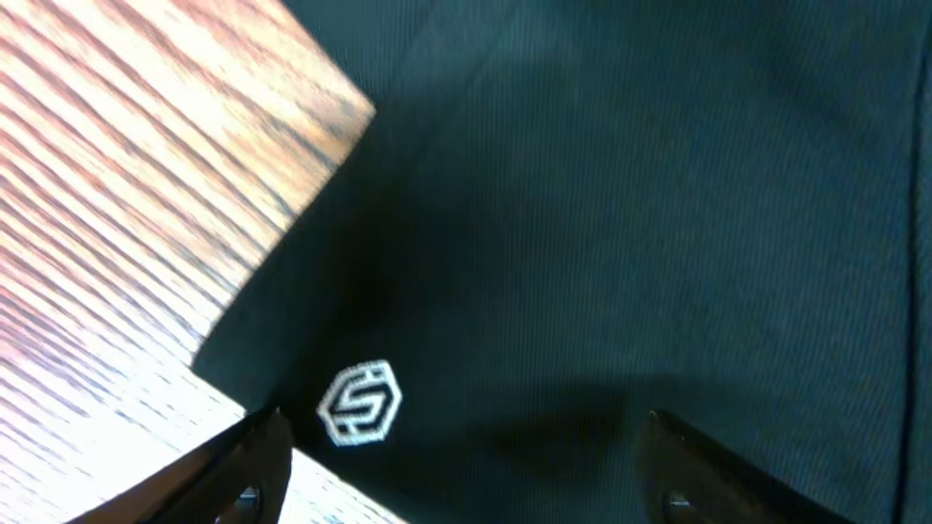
1. Would panning the wrist camera slightly left bring the garment near (609, 235) nearer the image centre?
1) no 2) yes
1
2. If I push the garment near (609, 235) from its right side, will it move away from the centre or toward the centre of the photo?
1) away from the centre 2) toward the centre
2
